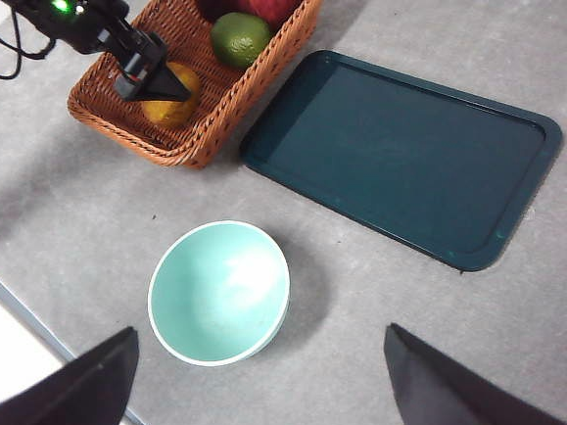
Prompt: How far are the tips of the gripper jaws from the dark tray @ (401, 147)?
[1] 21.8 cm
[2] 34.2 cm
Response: [2]

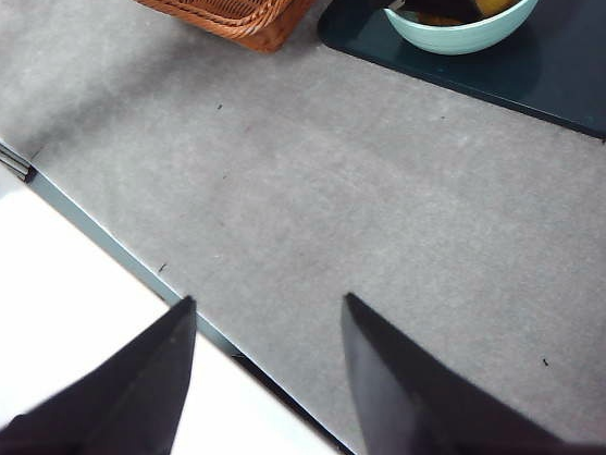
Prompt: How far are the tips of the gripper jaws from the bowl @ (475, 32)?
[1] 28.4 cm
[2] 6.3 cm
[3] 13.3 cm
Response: [1]

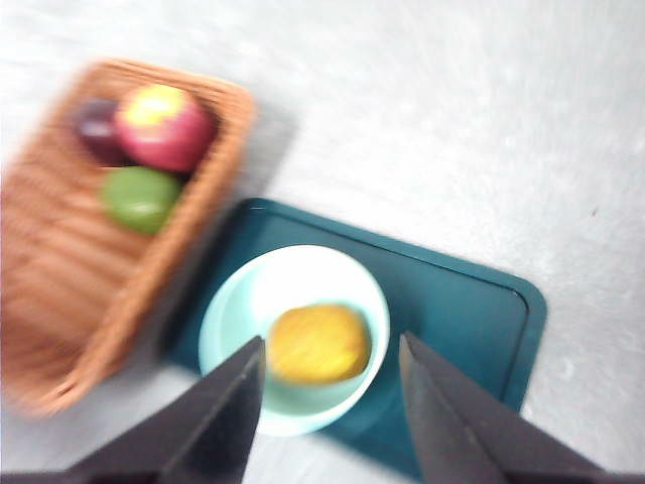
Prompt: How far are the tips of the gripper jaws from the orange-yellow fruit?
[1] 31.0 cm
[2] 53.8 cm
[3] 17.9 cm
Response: [3]

